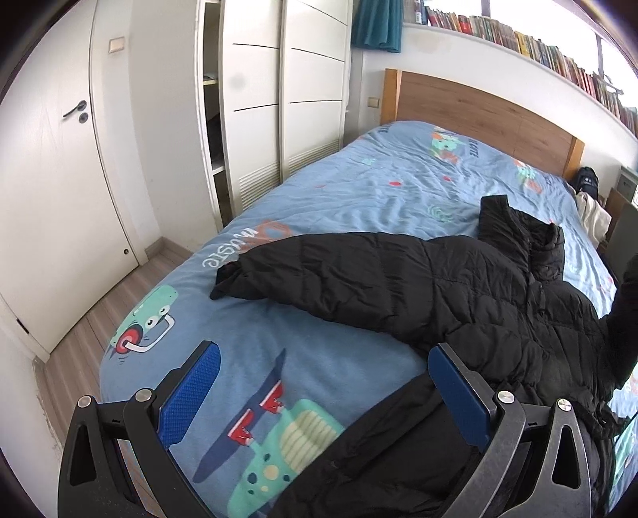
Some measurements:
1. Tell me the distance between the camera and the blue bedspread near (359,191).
Measured from the camera, the blue bedspread near (359,191) is 669 millimeters away.
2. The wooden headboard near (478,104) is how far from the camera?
The depth of the wooden headboard near (478,104) is 1123 millimeters.
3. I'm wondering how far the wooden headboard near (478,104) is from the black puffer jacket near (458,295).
The Euclidean distance from the black puffer jacket near (458,295) to the wooden headboard near (478,104) measures 1659 millimeters.
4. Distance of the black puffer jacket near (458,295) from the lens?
Looking through the camera, the black puffer jacket near (458,295) is about 342 millimeters away.
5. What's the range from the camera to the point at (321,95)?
From the viewpoint of this photo, the point at (321,95) is 1159 millimeters away.
